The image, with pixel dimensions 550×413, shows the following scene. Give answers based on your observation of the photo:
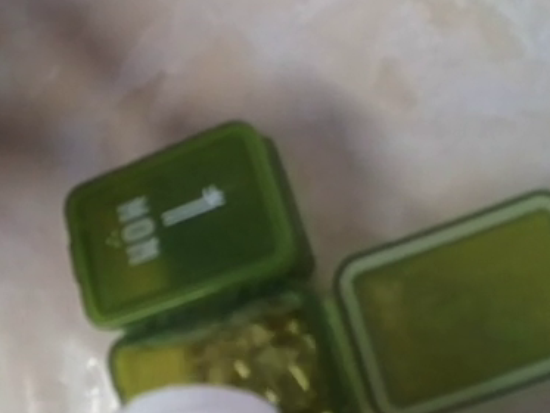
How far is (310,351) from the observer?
120mm

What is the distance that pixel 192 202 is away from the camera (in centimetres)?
12.8

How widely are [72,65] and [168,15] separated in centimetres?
2.7

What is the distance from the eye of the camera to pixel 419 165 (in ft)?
0.47

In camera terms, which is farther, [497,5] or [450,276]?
[497,5]

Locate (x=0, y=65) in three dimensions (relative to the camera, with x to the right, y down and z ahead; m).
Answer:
(-0.070, -0.036, 0.183)

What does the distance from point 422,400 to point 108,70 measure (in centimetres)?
10.4

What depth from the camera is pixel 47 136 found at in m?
0.17

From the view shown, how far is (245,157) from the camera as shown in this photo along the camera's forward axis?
12.8 cm

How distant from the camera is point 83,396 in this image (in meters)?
0.15

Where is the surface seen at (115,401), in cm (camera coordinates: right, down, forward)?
(-3.3, 4.1, 15.2)

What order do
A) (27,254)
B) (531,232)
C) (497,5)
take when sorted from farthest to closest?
(27,254)
(497,5)
(531,232)

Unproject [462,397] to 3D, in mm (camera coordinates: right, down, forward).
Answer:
(29, 29, 114)

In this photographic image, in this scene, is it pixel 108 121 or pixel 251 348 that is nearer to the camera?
pixel 251 348

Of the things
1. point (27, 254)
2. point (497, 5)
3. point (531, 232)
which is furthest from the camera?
point (27, 254)

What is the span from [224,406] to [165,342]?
32 mm

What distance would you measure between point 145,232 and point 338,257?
3.8 centimetres

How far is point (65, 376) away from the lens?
157 millimetres

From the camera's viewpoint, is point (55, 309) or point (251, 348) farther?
point (55, 309)

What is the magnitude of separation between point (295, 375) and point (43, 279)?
7.3cm

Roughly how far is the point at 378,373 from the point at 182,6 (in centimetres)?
9.6

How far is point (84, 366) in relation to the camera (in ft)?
0.51

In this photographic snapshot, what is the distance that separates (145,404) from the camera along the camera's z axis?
0.10 m
